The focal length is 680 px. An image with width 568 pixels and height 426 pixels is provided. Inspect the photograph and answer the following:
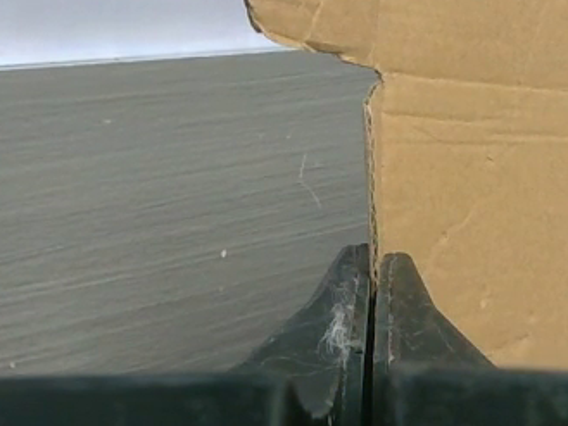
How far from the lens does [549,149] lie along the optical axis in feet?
0.66

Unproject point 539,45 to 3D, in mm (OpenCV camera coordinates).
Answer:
(77, -51, 194)

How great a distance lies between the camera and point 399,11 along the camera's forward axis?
0.17 metres

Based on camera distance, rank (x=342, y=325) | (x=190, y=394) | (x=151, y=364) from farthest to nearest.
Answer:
(x=151, y=364)
(x=342, y=325)
(x=190, y=394)

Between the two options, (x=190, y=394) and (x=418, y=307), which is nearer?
(x=190, y=394)

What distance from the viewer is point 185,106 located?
20.78 inches

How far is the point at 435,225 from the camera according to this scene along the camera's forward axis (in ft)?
0.60

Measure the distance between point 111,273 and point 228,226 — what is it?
0.08 m

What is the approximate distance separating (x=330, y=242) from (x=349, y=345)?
0.36m

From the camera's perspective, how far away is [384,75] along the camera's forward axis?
0.17 meters

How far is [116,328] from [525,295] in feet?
0.82

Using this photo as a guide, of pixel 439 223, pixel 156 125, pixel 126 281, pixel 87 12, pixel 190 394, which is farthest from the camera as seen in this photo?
pixel 87 12

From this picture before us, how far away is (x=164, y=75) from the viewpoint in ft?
1.80

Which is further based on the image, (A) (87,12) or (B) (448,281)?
(A) (87,12)

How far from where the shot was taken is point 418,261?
7.13 inches

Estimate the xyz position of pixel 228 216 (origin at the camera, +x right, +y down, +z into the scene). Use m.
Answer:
(-0.035, 0.002, 0.455)

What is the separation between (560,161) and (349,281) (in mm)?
114

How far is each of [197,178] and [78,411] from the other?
1.455 ft

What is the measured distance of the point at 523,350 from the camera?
0.664 feet

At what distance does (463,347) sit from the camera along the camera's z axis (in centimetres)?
9.1

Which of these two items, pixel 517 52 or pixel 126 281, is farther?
pixel 126 281

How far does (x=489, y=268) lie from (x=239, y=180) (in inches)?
11.97

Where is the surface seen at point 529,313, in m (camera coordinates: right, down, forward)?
(0.076, 0.031, 0.202)
